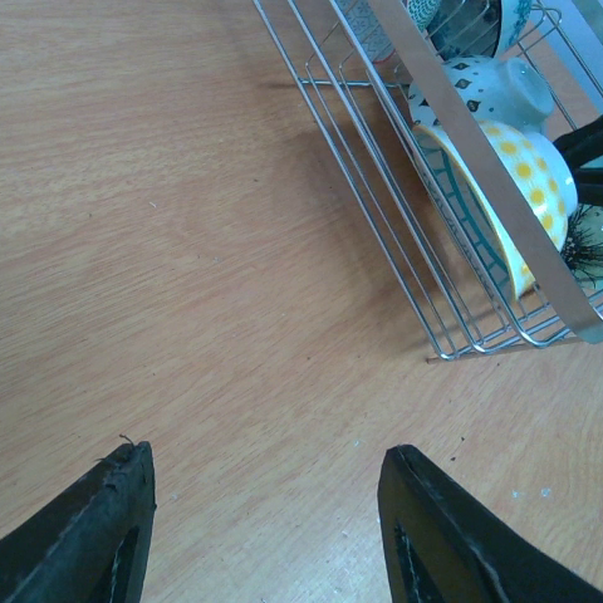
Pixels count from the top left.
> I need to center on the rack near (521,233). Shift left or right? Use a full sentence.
From the hand's current position, the rack near (521,233) is to the right.
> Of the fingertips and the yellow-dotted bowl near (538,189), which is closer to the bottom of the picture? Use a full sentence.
The fingertips are nearer the bottom of the picture than the yellow-dotted bowl near (538,189).
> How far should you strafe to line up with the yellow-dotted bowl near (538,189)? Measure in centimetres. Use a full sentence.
I need to move sideways to line up with the yellow-dotted bowl near (538,189), and the move is 14.2 cm to the right.
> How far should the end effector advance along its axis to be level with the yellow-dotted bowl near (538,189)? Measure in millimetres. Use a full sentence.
Depth-wise, along the approach, the yellow-dotted bowl near (538,189) lies in front of the fingers by 189 mm.
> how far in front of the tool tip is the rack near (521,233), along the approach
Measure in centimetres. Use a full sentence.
The gripper's remaining advance to be level with the rack near (521,233) is 13.3 cm.
